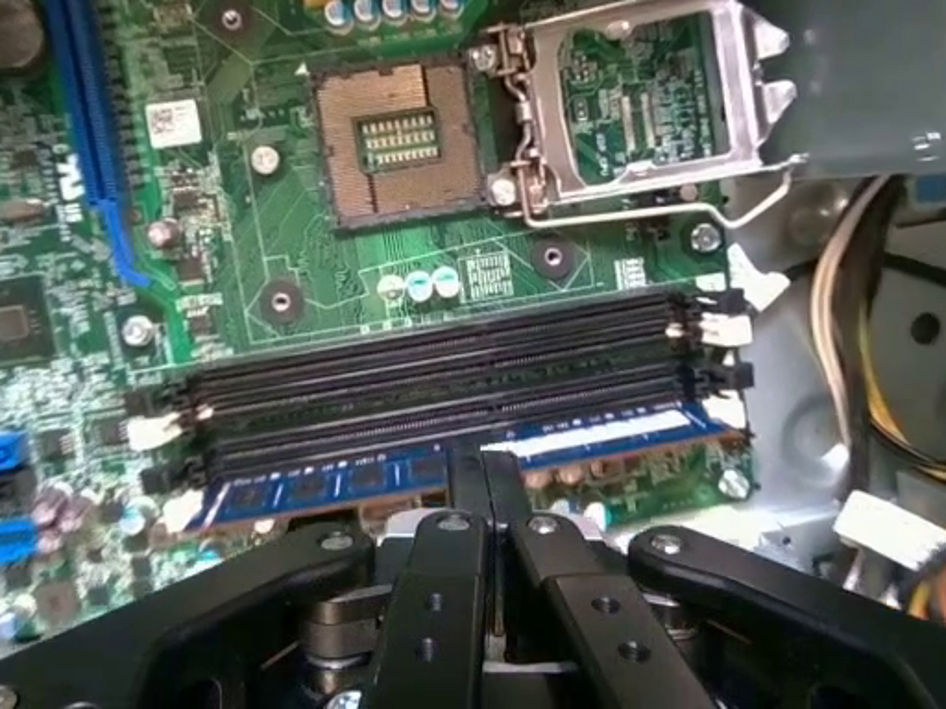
<question>Imagine wiping the image blank with a sideways stroke beginning at the left border. Does the white latch vanish ahead of the centre point?</question>
<answer>no</answer>
<question>In pixel coordinates where y counts downward from the top row, which of the open cpu socket or the white latch has the smaller y value?</question>
<answer>the open cpu socket</answer>
<question>Which side should I shove the motherboard at (206, 248) from, right or left, so it slides out of the frame across the more distant side edge?</question>
<answer>left</answer>
<question>When the memory bank and the white latch are slid together sideways, which edge of the white latch makes contact, left or right?</question>
<answer>left</answer>
